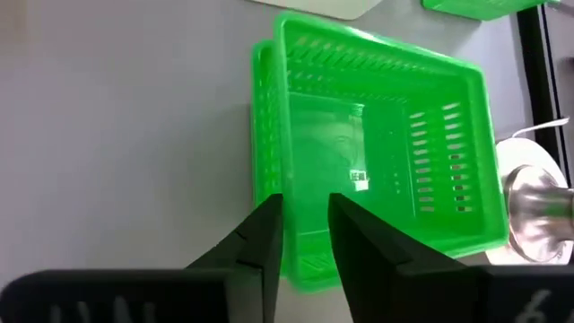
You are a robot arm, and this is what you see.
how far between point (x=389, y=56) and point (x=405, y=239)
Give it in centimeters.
About 12.0 cm apart.

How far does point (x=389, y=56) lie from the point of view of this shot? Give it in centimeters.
It's about 15.9 cm away.

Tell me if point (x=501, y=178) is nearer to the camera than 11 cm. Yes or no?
no

